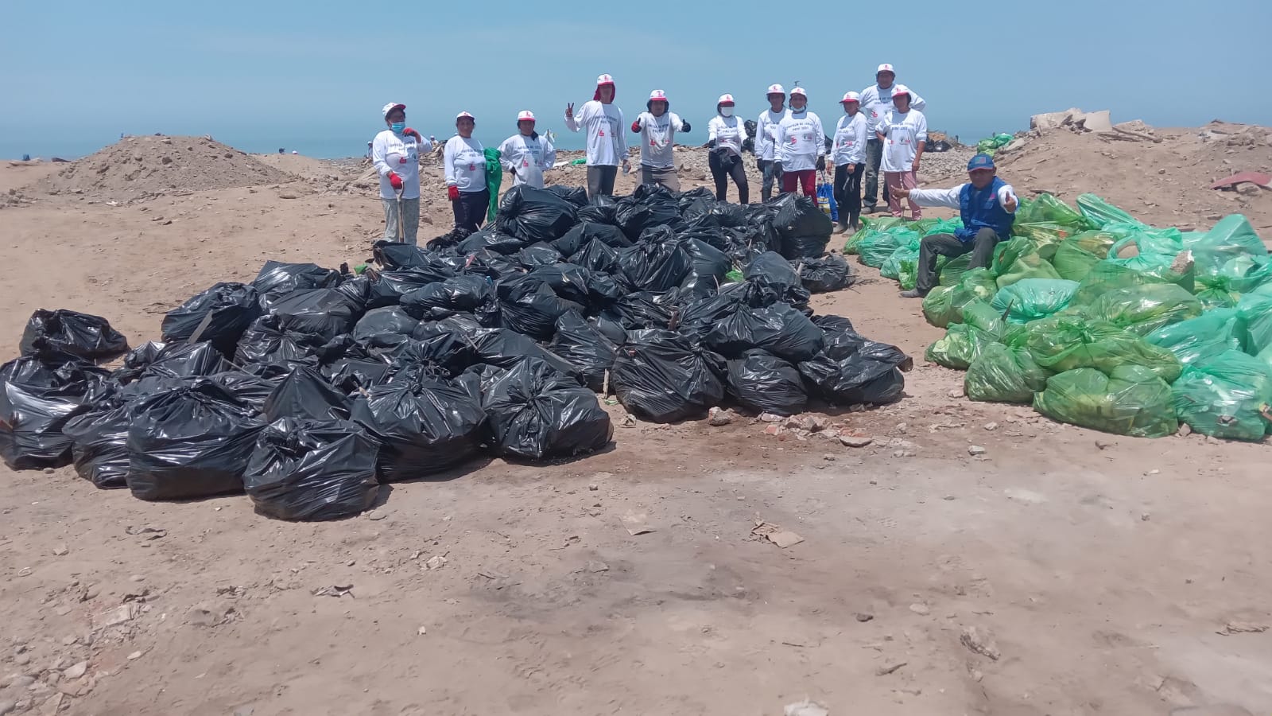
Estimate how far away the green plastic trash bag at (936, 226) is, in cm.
744.5
